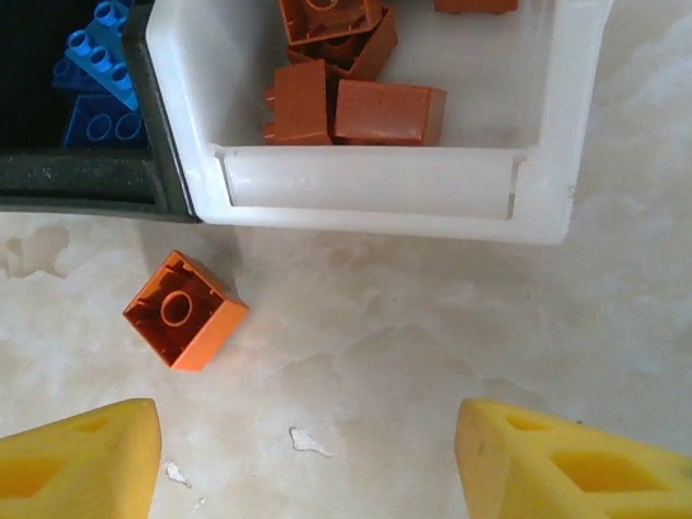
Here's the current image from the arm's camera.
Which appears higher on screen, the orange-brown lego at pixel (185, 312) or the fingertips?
The orange-brown lego at pixel (185, 312)
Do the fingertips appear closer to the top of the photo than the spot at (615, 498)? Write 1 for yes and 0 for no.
1
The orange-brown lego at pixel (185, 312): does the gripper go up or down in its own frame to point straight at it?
Down
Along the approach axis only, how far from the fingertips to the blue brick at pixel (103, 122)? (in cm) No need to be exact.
15 cm
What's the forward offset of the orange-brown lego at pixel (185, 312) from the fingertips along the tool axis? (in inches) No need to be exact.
3 in
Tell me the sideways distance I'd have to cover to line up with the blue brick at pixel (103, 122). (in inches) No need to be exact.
Left by 4 in
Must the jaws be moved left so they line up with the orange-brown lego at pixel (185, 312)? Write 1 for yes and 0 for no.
1
